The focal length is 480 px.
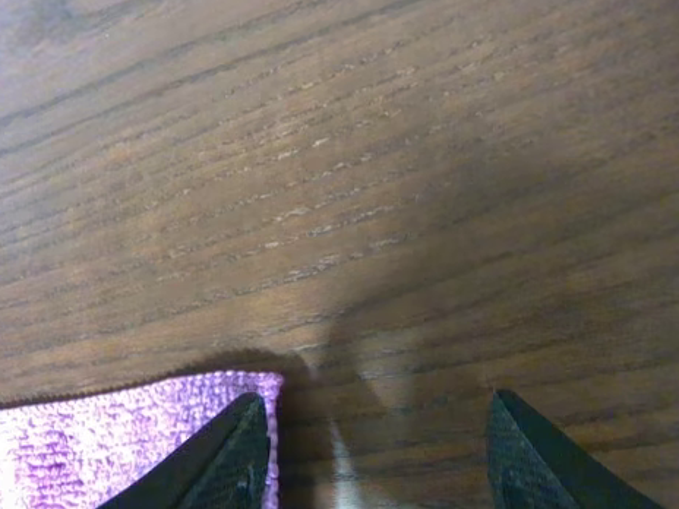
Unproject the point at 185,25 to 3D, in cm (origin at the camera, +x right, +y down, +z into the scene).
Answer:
(-4.7, -7.0, 14.7)

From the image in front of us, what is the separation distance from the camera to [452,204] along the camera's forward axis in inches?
4.15

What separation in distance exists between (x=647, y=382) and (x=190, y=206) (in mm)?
117

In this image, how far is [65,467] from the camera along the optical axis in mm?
138

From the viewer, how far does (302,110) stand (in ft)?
0.41

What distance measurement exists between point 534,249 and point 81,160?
14.0 cm

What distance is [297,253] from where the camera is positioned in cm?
12.0

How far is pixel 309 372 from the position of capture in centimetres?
11.4

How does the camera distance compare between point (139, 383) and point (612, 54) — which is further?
point (139, 383)

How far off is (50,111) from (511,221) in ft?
0.51

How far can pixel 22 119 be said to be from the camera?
0.563 feet

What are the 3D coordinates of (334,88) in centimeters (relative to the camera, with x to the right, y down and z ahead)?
(-0.1, -4.3, 12.2)

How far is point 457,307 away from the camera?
102mm

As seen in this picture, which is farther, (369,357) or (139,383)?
(139,383)

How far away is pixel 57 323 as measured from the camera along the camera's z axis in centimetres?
15.0

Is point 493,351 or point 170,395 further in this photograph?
point 170,395

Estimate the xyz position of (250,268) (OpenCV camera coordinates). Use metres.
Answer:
(-0.023, 0.004, 0.125)

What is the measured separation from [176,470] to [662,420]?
0.275 feet

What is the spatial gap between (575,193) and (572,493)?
0.06m

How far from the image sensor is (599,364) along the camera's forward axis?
0.291ft
